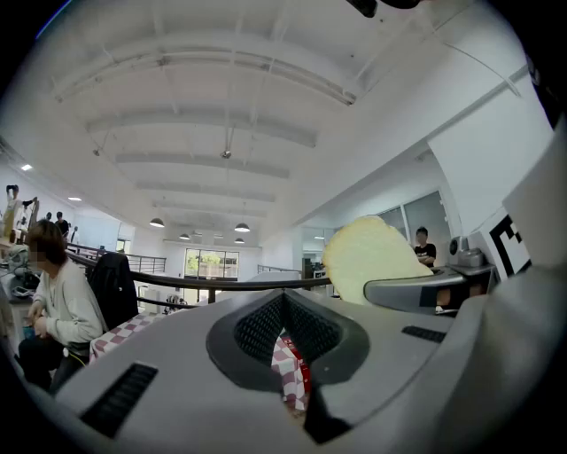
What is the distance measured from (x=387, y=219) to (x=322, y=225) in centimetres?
205.0

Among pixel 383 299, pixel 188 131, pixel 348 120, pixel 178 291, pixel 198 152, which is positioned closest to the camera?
pixel 383 299

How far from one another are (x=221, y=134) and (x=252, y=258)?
18.237 ft

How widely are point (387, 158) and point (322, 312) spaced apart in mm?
1787

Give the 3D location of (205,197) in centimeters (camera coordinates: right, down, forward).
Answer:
(-290.4, -107.5, 456.0)

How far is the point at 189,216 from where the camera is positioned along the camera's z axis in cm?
561.7

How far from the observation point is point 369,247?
0.453ft

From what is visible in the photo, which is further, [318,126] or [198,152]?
[198,152]

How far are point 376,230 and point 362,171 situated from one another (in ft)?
5.921

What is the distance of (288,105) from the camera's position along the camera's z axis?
70.60 inches

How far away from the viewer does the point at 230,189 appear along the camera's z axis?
4.405 m

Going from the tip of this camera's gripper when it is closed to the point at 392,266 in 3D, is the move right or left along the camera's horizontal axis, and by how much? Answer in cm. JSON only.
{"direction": "right", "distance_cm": 11.3}

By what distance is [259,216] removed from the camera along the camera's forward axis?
582.6cm

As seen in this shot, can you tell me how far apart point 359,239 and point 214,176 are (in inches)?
174.92

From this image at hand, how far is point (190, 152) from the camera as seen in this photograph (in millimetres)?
2700

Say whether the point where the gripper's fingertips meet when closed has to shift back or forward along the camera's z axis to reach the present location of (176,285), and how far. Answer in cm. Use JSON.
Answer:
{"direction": "forward", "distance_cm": 72.7}

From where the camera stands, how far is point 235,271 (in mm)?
6383

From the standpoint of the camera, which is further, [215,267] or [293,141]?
[215,267]

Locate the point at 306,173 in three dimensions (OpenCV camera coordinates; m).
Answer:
(0.559, -1.201, 2.907)

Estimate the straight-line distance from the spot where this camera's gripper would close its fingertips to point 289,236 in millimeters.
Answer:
3916

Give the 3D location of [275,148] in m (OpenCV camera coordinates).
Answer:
(-0.153, -1.822, 2.886)

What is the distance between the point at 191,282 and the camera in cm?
89.3

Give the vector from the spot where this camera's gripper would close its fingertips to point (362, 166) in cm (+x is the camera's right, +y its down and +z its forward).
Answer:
(103.9, -83.2, 139.8)

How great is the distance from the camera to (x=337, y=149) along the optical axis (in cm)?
198.2

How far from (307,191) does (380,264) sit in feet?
9.460

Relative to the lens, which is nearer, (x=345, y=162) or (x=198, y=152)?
(x=345, y=162)

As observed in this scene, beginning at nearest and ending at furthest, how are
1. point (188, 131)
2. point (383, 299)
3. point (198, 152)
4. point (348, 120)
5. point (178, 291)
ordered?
point (383, 299), point (348, 120), point (188, 131), point (198, 152), point (178, 291)
